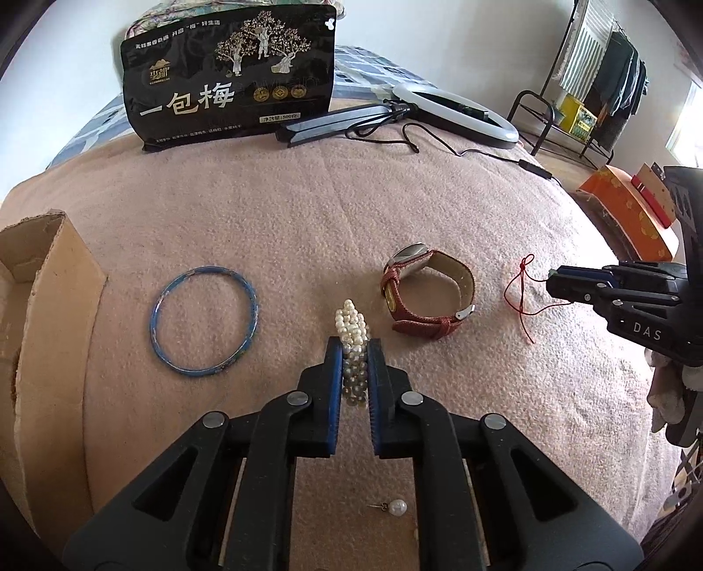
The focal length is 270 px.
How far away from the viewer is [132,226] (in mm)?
166

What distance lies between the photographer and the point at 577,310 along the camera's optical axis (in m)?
0.185

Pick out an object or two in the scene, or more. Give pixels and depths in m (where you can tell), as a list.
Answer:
- pearl earring [397, 506]: 0.093 m
- orange box [628, 215]
- red-strapped watch [428, 291]: 0.173 m
- blue bangle [202, 320]
- black snack bag [229, 83]: 0.204 m
- white pearl bracelet [351, 327]

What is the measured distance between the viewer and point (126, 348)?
115 millimetres

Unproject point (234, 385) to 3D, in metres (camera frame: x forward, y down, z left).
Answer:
(0.120, 0.055, 0.060)

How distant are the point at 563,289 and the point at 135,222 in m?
0.341

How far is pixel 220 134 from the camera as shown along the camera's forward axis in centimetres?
25.0

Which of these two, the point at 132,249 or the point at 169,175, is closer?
the point at 132,249

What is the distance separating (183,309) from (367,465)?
5.21 inches

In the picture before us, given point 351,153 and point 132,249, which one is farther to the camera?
point 351,153

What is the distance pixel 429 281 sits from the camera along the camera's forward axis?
0.582 ft

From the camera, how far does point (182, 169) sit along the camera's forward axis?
0.214 metres

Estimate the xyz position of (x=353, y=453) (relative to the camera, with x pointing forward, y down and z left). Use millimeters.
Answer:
(110, 85, 0)

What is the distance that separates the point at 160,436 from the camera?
0.308ft

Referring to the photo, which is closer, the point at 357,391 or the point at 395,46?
the point at 357,391

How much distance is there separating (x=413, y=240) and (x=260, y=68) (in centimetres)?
23.3

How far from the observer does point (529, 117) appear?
4.986 ft

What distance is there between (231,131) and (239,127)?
10 mm
